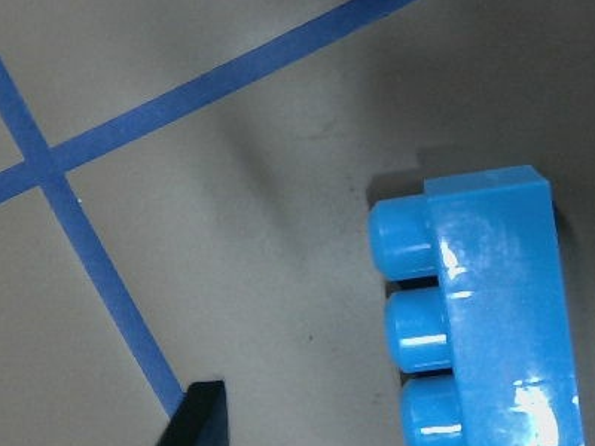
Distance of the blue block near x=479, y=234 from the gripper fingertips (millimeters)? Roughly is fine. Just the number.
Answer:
49
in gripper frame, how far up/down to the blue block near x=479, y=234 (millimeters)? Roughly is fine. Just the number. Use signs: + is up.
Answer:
28
